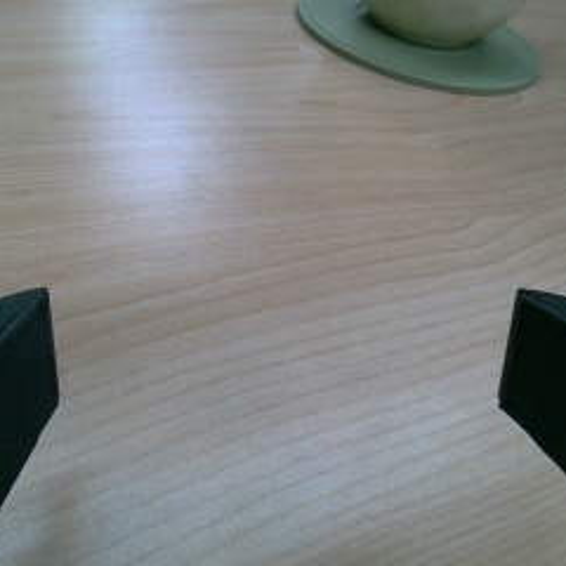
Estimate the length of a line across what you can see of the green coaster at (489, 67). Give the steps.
True span ≈ 14.6 cm
Edges: (307, 29), (539, 70)
Span in pixels = sqrt((539 - 307)^2 + (70 - 29)^2) = 236 px
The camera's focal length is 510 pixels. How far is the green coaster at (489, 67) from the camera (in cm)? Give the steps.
Distance = focal length * true span / span in pixels = 510 * 14.6 / 236 = 31.6 cm
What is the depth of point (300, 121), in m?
0.24
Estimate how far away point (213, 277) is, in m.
0.17
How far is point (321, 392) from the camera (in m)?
0.14
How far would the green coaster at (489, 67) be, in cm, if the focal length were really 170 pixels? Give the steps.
Distance = focal length * true span / span in pixels = 170 * 14.6 / 236 = 10.5 cm
